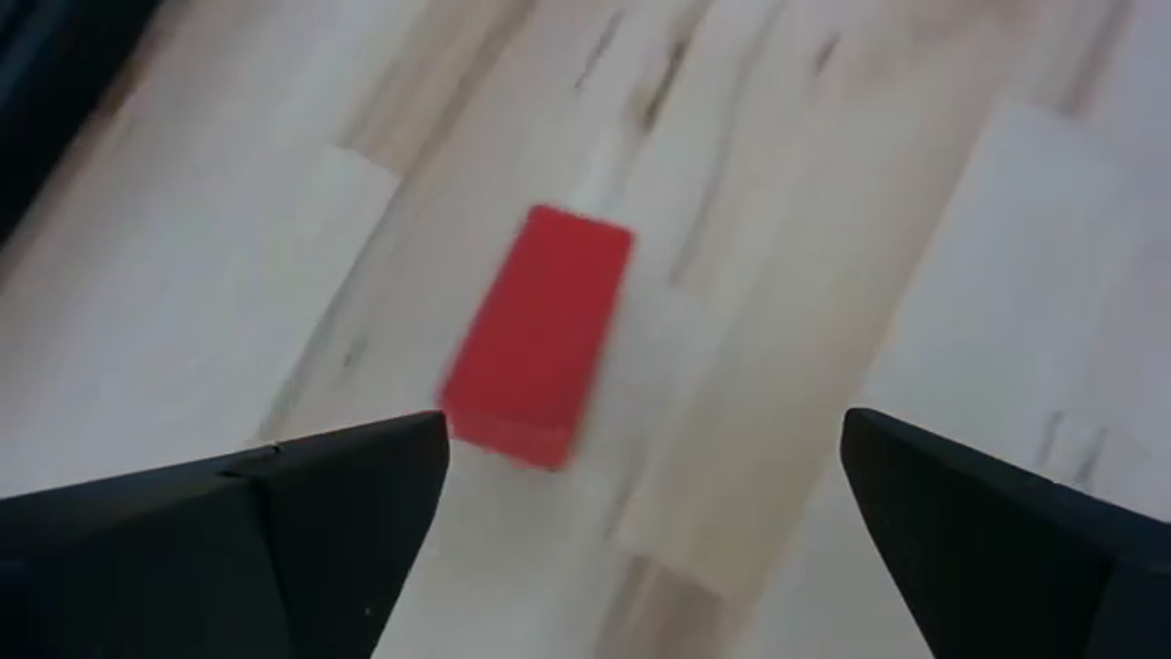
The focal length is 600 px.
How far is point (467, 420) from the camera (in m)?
0.14
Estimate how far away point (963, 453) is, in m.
0.09
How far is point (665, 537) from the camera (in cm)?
14.2
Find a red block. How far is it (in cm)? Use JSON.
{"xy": [537, 330], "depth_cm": 13.4}
